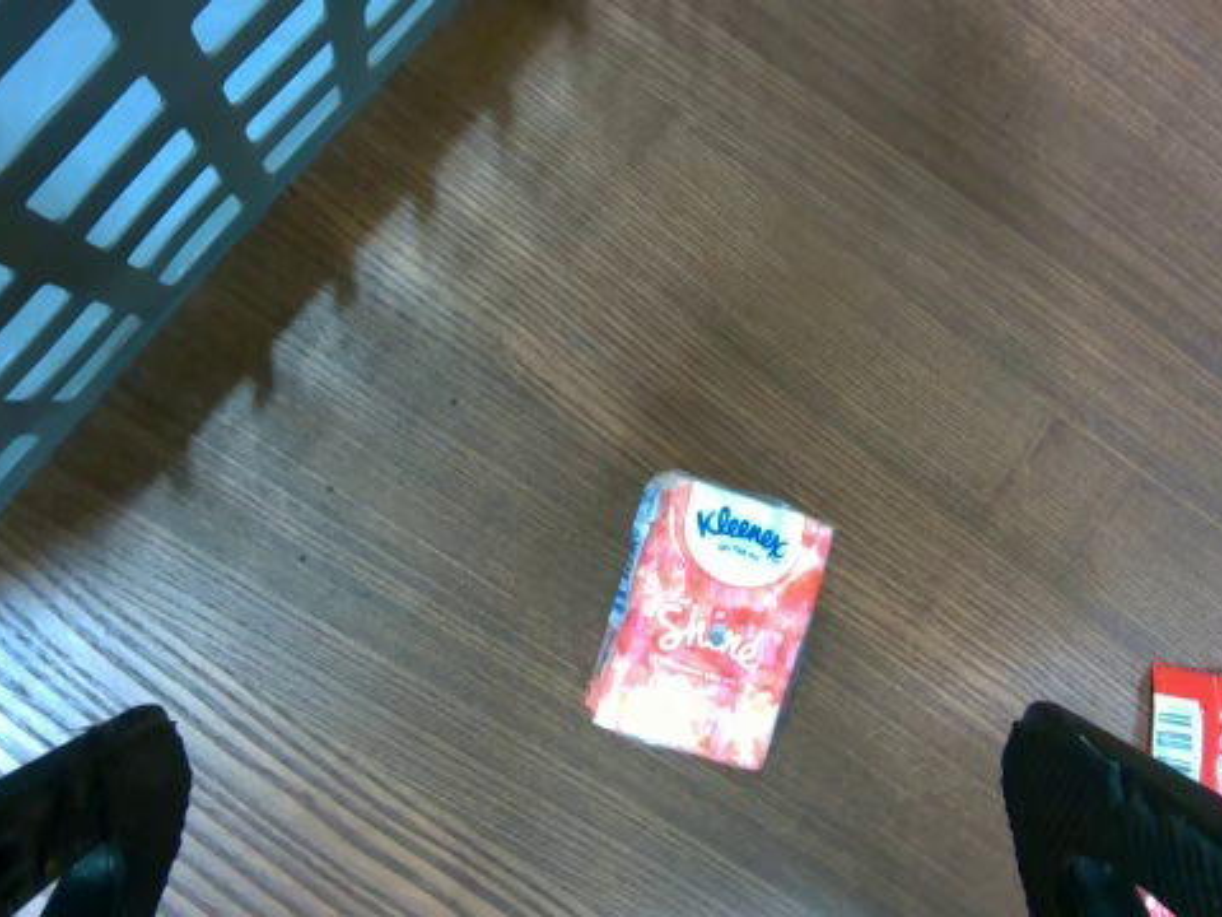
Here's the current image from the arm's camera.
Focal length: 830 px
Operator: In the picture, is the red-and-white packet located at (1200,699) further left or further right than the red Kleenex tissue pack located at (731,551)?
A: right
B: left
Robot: A: right
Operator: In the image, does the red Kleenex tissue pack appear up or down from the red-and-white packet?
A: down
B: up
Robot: B: up
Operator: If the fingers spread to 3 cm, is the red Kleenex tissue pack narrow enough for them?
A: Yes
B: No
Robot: B: No
